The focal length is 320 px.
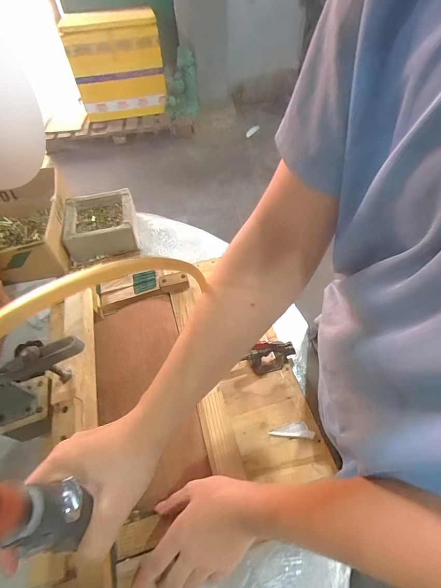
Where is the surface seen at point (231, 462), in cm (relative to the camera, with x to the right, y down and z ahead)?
(1.5, 24.4, 47.0)

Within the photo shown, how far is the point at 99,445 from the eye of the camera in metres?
0.292

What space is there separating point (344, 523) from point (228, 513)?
0.137 meters

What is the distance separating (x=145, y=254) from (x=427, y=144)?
74.5cm

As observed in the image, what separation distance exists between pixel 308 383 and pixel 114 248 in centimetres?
57.1

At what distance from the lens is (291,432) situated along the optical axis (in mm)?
524

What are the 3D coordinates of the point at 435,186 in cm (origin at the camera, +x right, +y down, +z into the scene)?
(11.1, -5.6, 16.8)

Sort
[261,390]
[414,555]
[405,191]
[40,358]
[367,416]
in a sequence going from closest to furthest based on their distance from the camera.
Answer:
1. [405,191]
2. [414,555]
3. [367,416]
4. [40,358]
5. [261,390]

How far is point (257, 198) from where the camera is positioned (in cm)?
231.6

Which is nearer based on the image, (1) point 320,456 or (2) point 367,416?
(2) point 367,416

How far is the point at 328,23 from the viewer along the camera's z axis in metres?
0.206

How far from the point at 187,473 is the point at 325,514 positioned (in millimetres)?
217

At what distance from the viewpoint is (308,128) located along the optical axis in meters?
0.245

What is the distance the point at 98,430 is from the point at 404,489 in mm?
272

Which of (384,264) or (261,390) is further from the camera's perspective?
(261,390)

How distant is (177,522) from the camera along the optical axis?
0.379 meters

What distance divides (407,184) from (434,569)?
245 millimetres

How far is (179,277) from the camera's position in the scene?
67.6 cm

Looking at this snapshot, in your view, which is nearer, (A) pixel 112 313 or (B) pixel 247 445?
(B) pixel 247 445

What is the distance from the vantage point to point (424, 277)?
0.191 m

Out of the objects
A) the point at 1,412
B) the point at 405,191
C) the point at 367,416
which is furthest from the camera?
the point at 1,412

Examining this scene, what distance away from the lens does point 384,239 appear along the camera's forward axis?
22.5 cm

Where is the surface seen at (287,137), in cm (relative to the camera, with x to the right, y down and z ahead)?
(5.5, -12.9, 26.7)
